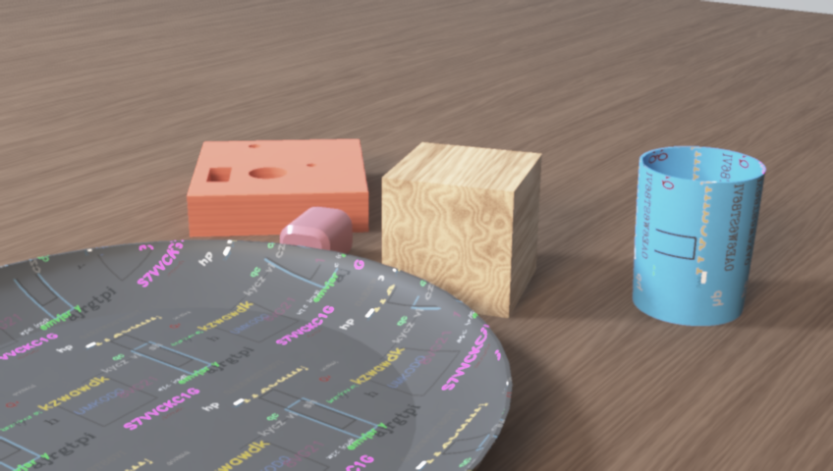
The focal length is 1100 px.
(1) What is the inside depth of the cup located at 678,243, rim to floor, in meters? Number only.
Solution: 0.059
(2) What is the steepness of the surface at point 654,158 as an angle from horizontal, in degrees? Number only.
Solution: 89
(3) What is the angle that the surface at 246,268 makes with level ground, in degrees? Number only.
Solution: 31
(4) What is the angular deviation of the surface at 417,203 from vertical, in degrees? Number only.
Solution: 0
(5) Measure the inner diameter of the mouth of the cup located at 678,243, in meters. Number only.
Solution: 0.049
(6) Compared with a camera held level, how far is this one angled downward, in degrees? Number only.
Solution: 21
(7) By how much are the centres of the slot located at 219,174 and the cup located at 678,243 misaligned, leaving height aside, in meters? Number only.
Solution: 0.249
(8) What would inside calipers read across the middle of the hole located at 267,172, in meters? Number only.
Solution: 0.021
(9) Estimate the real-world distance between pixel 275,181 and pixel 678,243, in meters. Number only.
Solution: 0.218
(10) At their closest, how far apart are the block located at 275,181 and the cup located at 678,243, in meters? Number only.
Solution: 0.142
